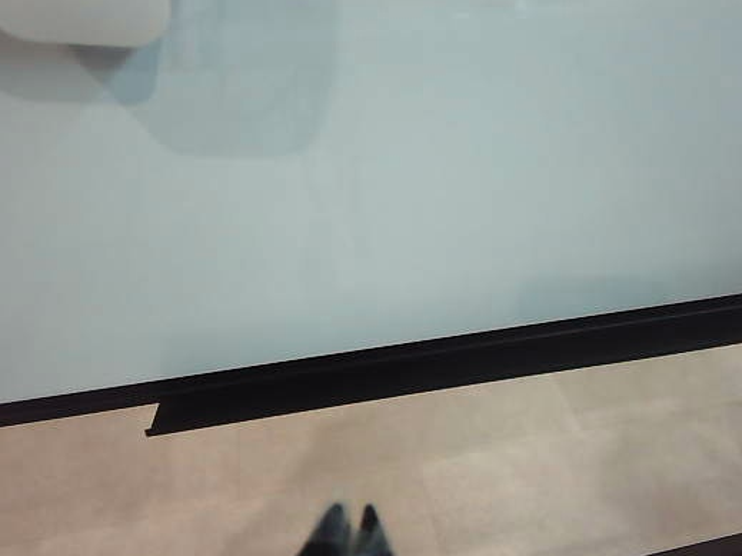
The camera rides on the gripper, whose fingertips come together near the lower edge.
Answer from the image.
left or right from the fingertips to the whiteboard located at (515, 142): right
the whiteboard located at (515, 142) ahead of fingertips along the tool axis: 25 centimeters
